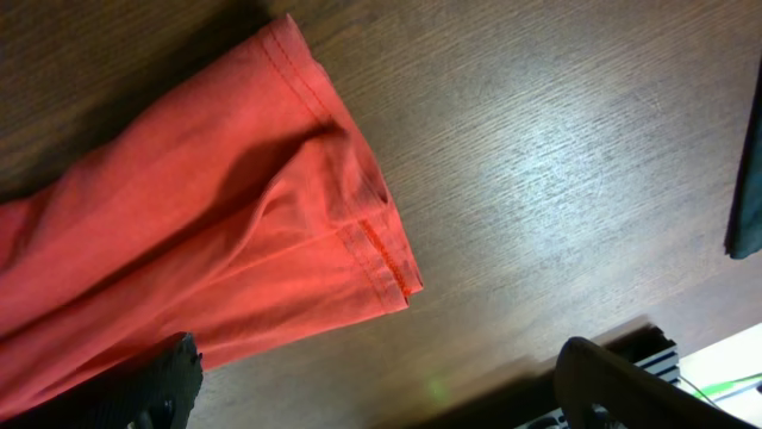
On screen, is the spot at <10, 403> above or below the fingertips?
The spot at <10, 403> appears below the fingertips in the camera image.
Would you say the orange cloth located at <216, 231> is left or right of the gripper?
Hmm, left.
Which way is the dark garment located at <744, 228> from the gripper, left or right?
Right, that's it.
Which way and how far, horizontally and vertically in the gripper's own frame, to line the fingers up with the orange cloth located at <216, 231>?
Shift 86 mm to the left and 23 mm down.
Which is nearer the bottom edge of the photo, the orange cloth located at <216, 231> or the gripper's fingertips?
The gripper's fingertips are closer to the bottom edge than the orange cloth located at <216, 231>.
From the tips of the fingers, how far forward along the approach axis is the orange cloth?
That'd be 109 mm.
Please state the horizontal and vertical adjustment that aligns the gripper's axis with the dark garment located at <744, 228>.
Aligning the claw with the dark garment located at <744, 228> in gripper coordinates takes 275 mm to the right and 59 mm down.
